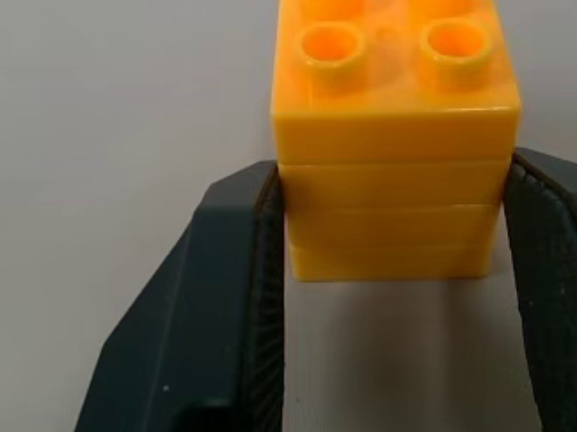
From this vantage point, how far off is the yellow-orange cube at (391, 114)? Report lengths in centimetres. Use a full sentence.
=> The yellow-orange cube at (391, 114) appears at a camera distance of 8.4 cm.
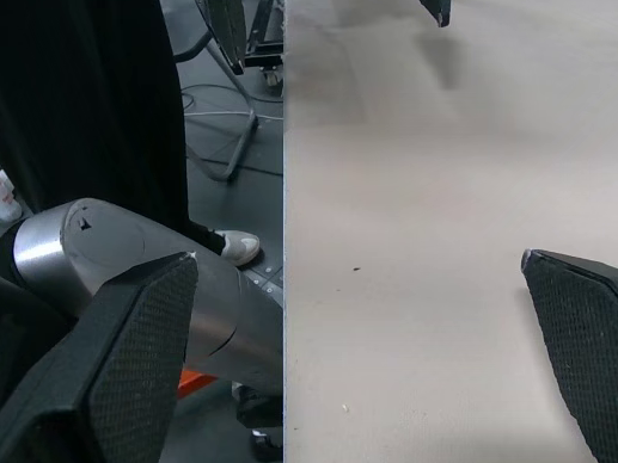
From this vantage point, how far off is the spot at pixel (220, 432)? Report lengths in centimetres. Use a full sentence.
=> The spot at pixel (220, 432) appears at a camera distance of 87.8 cm.
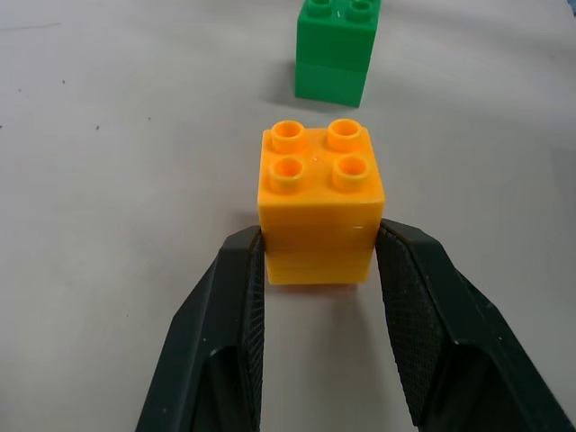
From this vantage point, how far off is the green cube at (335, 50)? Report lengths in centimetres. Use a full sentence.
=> The green cube at (335, 50) appears at a camera distance of 14.3 cm.
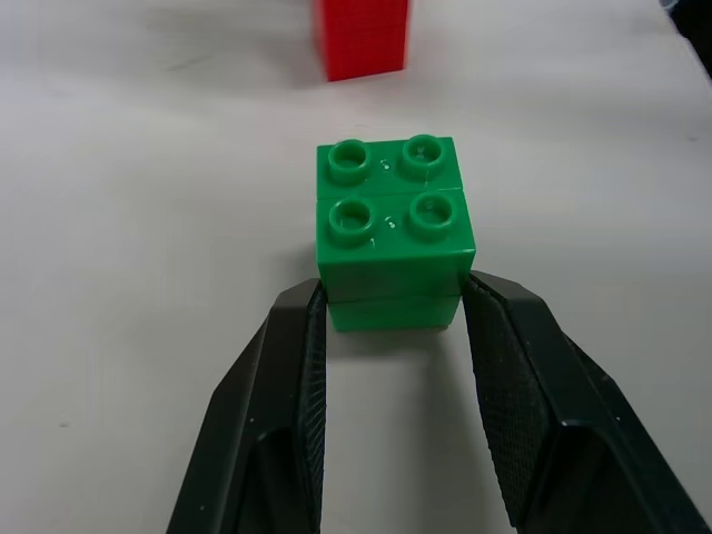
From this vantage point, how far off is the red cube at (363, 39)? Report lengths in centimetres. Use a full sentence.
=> The red cube at (363, 39) appears at a camera distance of 14.6 cm.
